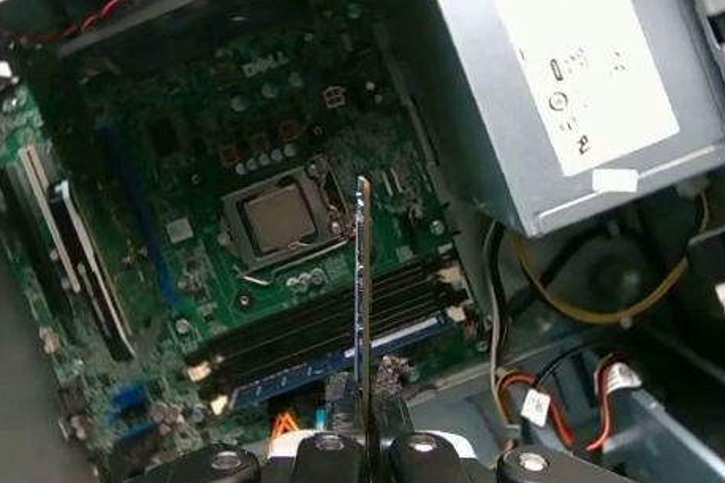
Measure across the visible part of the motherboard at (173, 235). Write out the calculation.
True size ~ 24.4 cm
Edges: (22, 288), (420, 150)
Size in the image = sqrt((420 - 22)**2 + (288 - 150)**2) = 421 px
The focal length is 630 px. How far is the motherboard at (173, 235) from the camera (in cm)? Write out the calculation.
Depth = focal length * true size / size in the image = 630 * 24.4 / 421 = 36.5 cm
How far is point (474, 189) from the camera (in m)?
0.290
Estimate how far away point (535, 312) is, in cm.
37.2
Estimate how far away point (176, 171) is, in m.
0.360
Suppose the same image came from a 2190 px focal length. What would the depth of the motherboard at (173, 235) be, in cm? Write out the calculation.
Depth = focal length * true size / size in the image = 2190 * 24.4 / 421 = 126.9 cm
